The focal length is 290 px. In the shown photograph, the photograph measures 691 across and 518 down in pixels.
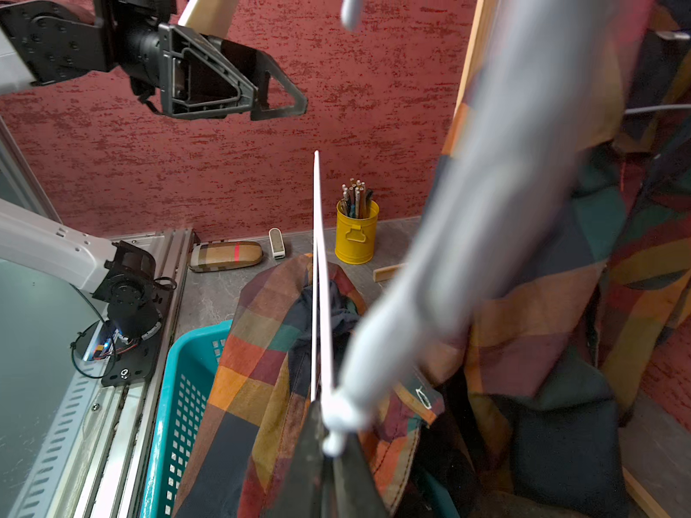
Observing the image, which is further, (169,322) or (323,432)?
(169,322)

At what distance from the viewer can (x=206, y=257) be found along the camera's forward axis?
60.8cm

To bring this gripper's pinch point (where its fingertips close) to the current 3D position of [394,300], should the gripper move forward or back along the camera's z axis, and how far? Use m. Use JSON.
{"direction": "back", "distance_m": 0.020}

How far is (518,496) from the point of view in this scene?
1.143ft

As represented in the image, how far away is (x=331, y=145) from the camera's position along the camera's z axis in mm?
722

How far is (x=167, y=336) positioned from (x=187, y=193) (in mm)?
345

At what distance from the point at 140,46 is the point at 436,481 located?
49.1 centimetres

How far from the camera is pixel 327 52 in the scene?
607 mm

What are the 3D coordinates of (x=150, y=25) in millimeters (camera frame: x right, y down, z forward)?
(-198, -221, 275)

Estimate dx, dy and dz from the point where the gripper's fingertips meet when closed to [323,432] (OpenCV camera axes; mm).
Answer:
(0, -5, -16)

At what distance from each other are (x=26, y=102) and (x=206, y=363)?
1.940 feet

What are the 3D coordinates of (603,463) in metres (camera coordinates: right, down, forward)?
(0.243, 0.181, 0.299)

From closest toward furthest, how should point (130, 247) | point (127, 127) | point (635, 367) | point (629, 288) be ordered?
point (635, 367)
point (629, 288)
point (130, 247)
point (127, 127)

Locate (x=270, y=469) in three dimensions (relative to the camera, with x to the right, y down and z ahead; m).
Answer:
(-0.067, 0.174, 0.257)

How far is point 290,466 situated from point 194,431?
1.154 ft

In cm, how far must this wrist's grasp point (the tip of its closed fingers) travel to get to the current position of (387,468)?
15.4

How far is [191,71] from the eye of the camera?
0.231m

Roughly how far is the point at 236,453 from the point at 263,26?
0.657 metres

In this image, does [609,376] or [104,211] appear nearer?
[609,376]

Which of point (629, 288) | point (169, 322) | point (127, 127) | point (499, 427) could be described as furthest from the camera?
point (127, 127)

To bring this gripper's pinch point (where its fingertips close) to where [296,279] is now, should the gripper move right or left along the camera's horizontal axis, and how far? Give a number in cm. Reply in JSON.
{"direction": "left", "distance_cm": 6.2}

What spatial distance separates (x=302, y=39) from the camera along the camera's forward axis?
1.903 feet

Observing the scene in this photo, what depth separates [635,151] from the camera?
0.810 ft

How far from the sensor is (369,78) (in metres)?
0.662

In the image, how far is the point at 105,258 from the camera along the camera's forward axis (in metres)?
0.381

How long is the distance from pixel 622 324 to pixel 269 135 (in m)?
0.684

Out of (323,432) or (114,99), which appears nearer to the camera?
(323,432)
